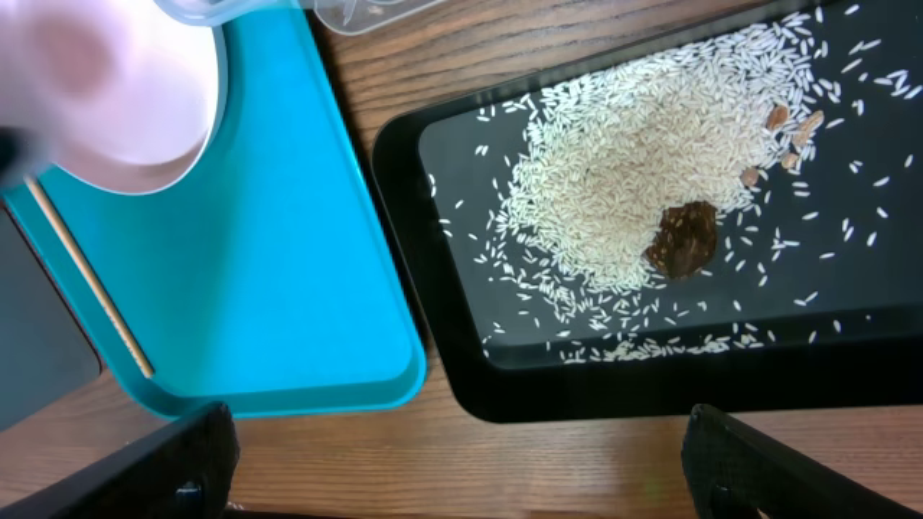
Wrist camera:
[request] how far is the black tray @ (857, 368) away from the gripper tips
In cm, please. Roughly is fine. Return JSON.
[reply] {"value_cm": 25}
